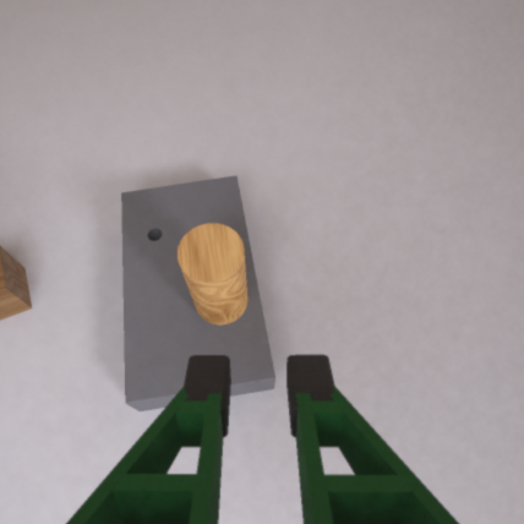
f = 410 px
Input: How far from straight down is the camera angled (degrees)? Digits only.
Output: 28
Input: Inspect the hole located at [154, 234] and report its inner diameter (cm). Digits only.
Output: 1.0
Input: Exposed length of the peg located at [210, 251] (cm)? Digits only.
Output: 6.3
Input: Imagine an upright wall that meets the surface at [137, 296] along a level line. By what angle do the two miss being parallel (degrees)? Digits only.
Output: 90
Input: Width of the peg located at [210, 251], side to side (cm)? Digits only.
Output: 3.4
